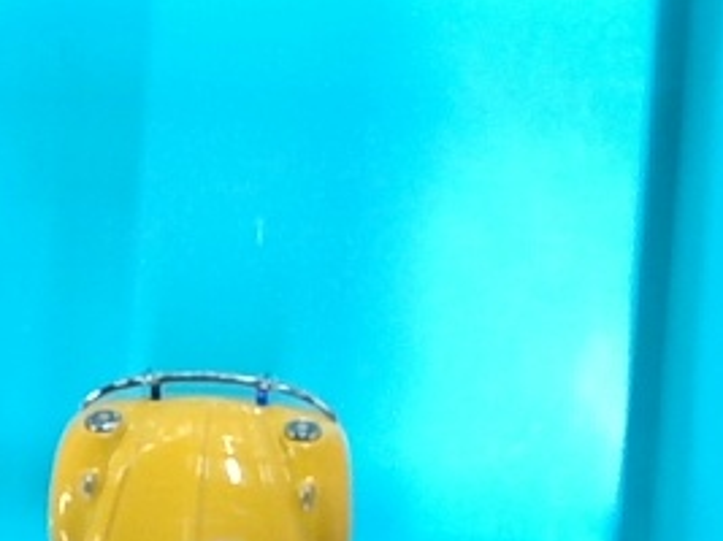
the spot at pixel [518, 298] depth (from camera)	36.8 centimeters
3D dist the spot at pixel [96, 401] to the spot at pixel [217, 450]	2.9 centimeters
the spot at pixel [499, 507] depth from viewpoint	36.3 centimeters
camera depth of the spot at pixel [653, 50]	36.7 centimeters
